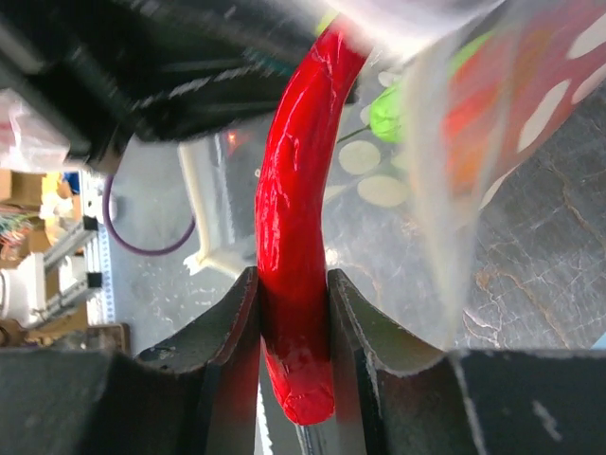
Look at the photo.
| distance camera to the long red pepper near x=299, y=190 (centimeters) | 11.5 |
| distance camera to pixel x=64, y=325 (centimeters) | 94.4 |
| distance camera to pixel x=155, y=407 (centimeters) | 4.4 |
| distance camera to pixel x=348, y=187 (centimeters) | 36.9 |
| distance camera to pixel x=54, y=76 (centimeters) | 12.9 |
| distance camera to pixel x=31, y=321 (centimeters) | 92.5 |
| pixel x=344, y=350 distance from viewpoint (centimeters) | 8.9 |
